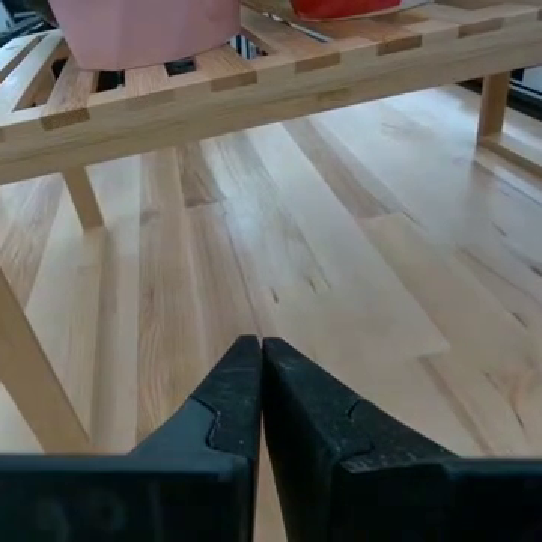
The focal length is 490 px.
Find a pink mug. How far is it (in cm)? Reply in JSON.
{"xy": [127, 35], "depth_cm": 19.2}
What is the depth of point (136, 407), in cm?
29.5
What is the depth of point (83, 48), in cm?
20.3
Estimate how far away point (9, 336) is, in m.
0.207
